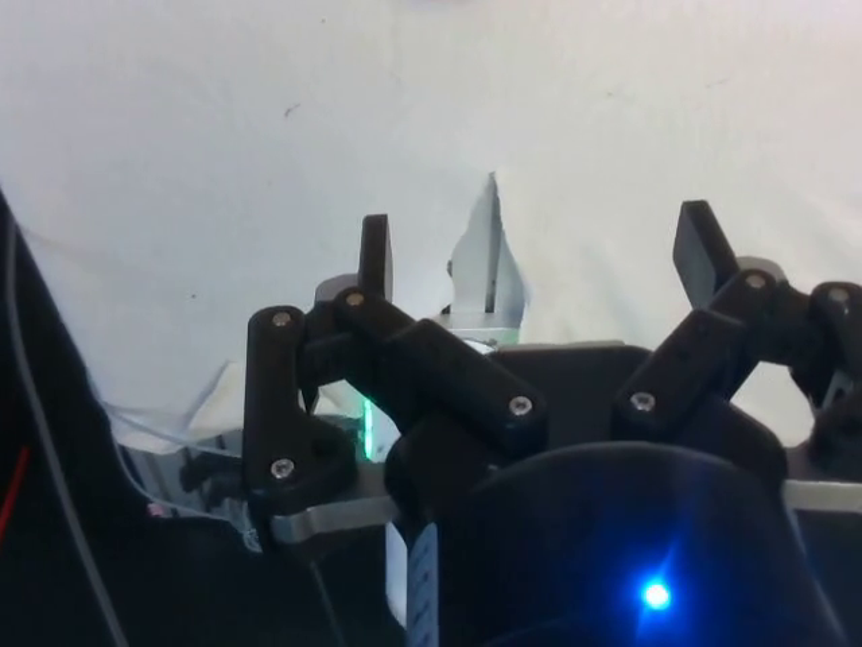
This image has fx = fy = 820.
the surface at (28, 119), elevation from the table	0 millimeters
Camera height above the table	518 millimeters
